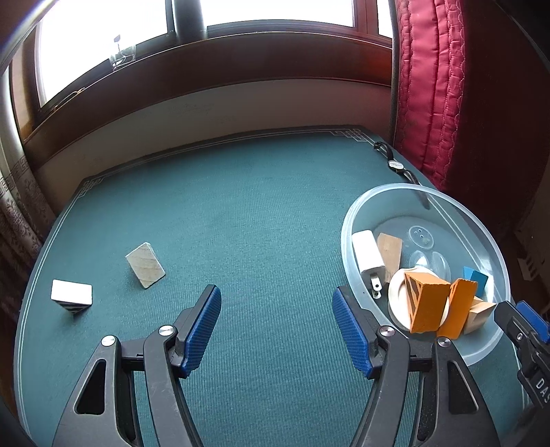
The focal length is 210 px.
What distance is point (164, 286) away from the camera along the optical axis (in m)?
0.195

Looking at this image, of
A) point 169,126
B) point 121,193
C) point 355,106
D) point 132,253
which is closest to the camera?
point 132,253

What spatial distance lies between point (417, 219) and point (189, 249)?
0.958 feet

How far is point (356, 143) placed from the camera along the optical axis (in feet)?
1.289

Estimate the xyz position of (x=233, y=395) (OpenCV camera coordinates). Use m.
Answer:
(-0.033, 0.127, 0.127)

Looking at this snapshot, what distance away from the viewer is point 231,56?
30.3 centimetres

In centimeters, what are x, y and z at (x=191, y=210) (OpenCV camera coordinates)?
(-11.4, -3.1, 27.2)

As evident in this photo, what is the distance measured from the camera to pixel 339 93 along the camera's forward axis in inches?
15.65

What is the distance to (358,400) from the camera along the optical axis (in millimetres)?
117

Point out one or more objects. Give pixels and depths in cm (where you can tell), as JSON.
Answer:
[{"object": "tan wooden block", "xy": [390, 249], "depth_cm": 19.4}, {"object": "clear plastic bowl", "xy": [364, 213]}, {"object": "pale wooden block", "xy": [146, 264], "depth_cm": 19.5}, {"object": "red curtain", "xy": [447, 86]}, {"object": "white charger", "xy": [367, 250], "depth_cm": 16.4}, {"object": "wristwatch", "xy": [395, 165], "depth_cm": 32.3}]

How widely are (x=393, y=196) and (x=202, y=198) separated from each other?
10.21 inches

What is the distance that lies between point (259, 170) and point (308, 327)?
0.821ft

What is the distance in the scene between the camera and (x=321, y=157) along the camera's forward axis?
35.1 cm

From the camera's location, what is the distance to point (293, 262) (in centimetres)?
21.1

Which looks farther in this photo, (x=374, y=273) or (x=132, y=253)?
(x=132, y=253)

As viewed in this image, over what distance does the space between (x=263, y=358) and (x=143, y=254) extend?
0.524 ft

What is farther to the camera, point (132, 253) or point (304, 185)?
point (304, 185)

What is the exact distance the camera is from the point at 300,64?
337mm
